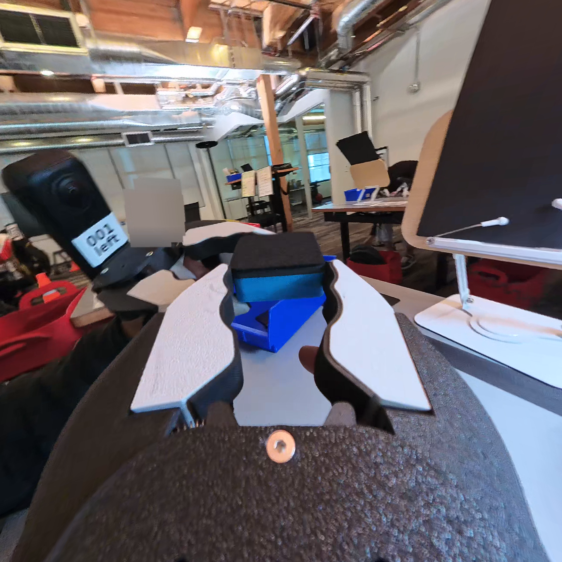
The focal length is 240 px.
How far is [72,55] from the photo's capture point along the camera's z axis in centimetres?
241.7

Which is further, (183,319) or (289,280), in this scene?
(289,280)

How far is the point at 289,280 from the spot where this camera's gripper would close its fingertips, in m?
0.021

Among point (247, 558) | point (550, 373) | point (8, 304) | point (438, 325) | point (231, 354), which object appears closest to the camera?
point (247, 558)

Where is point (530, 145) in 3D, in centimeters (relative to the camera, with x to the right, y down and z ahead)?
(33.0, -18.0, 31.2)

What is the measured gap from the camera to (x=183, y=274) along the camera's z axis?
0.715 feet

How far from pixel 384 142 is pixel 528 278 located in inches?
161.63

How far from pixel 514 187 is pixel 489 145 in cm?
7.9

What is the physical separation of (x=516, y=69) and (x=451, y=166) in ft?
0.429

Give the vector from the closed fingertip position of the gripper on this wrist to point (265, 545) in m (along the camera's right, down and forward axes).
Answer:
(-0.002, 0.051, -0.106)

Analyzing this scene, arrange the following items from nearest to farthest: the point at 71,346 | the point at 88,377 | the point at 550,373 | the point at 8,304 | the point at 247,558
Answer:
the point at 247,558 → the point at 88,377 → the point at 550,373 → the point at 71,346 → the point at 8,304

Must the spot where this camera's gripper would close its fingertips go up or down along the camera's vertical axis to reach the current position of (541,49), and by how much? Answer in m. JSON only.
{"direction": "up", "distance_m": 0.296}

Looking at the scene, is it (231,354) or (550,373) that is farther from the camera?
(550,373)

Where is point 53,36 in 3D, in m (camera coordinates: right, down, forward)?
(-2.211, -2.379, 2.291)

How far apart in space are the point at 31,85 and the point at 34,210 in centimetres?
602.4

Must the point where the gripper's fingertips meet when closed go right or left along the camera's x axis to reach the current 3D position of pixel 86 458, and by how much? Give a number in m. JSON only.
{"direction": "left", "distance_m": 0.042}

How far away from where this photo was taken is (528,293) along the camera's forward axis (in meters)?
1.409

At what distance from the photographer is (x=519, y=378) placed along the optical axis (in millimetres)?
317

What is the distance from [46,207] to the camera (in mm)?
155

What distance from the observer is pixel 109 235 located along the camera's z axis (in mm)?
202

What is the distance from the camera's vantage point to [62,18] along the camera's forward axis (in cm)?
227.6

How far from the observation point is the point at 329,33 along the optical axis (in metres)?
4.050

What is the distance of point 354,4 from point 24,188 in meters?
4.229

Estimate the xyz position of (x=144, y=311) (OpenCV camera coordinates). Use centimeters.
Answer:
(-8.5, 1.9, 14.7)

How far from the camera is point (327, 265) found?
124 millimetres

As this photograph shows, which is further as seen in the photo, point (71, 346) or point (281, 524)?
point (71, 346)
